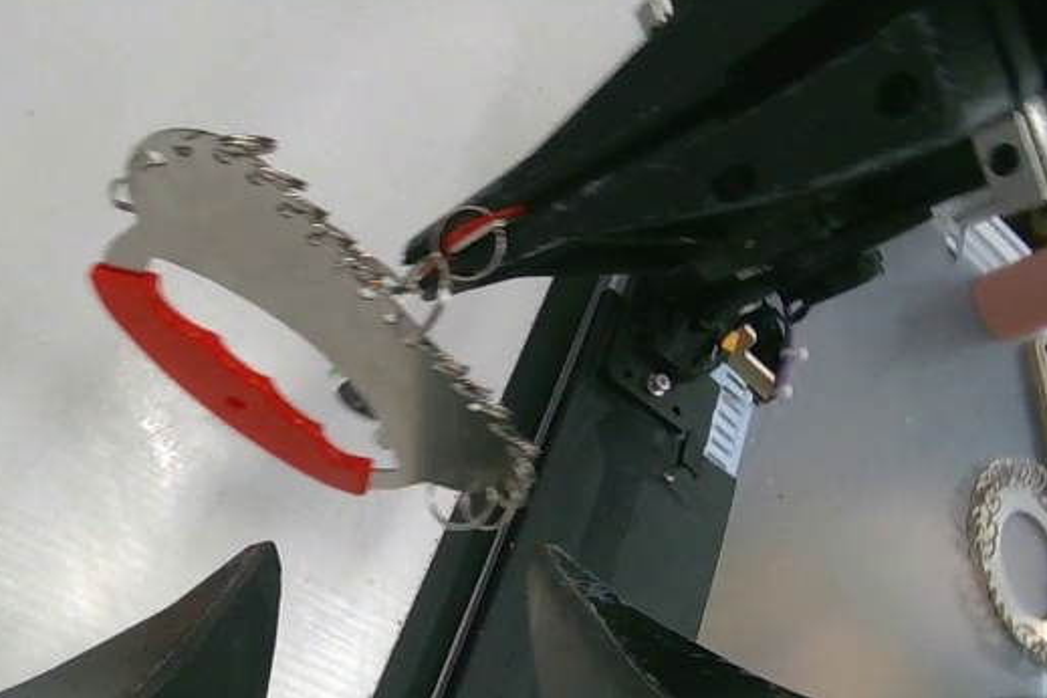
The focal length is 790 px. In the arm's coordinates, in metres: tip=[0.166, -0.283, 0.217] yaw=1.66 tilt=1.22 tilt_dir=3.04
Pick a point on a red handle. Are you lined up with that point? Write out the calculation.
Red handle: pixel (192, 356)
Where the gripper would land if it went straight down: (178, 638)
Error right in the image ~ -0.026 m
Error up in the image ~ 0.074 m
Image right, in the arm's axes = (cos(yaw), sin(yaw)) = (cos(1.66), sin(1.66)) = (-0.089, 0.996)
Image up, in the arm's axes = (-sin(yaw), cos(yaw)) = (-0.996, -0.089)
Move = error right * image right + error up * image up = -0.026 * (-0.089, 0.996) + 0.074 * (-0.996, -0.089) = (-0.071, -0.032) m
Target = tip + move = (0.166, -0.283) + (-0.071, -0.032) = (0.095, -0.315) m
Distance to move = sqrt((-0.071)**2 + (-0.032)**2) = 0.078 m
Lined up (within 0.02 m)? 0.078 >= 0.02, so no
